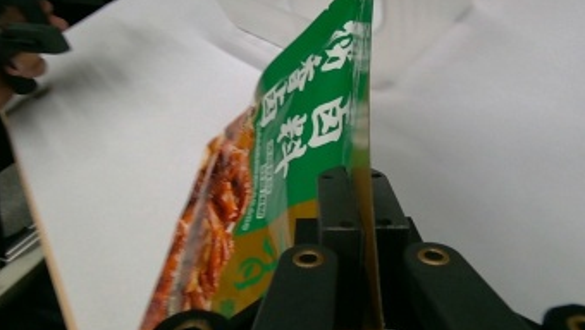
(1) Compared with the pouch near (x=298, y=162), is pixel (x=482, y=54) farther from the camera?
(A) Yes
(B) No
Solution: (A)
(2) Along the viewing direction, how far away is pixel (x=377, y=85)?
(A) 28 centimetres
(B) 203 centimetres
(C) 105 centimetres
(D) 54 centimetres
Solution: (A)
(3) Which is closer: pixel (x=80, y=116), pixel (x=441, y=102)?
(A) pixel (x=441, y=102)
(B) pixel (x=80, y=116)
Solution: (A)
